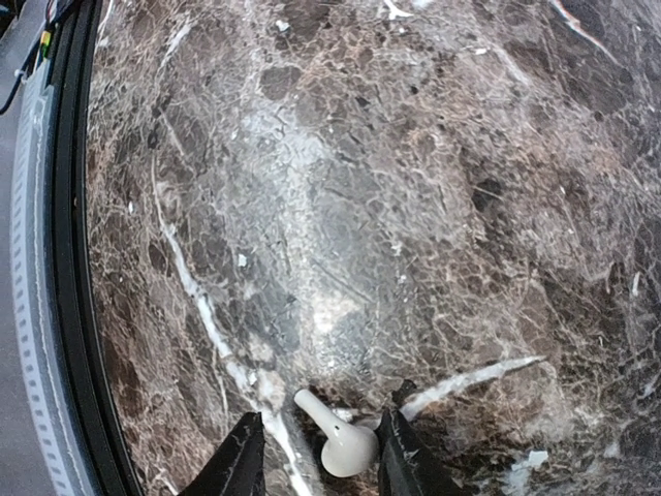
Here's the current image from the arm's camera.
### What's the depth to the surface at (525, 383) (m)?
0.082 metres

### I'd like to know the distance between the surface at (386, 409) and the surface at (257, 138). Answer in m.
0.101 metres

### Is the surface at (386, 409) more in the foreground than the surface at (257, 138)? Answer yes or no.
yes

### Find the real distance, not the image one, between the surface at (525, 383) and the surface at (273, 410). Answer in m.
0.080 metres

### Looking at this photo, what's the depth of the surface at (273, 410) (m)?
0.111 metres

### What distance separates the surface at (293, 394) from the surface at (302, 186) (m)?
0.068 metres

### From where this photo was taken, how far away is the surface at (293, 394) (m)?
0.108 metres

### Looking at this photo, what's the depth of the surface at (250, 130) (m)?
0.125 metres

